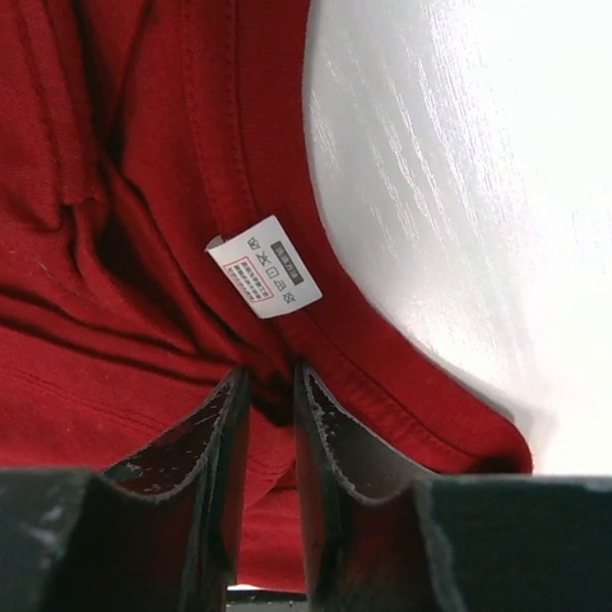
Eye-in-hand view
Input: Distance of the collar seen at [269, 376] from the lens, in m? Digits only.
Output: 0.146
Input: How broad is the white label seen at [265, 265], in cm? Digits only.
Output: 1.8
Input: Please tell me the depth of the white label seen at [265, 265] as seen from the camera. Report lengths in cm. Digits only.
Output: 12.3
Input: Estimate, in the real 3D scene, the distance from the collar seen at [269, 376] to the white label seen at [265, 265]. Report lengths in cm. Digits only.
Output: 3.8
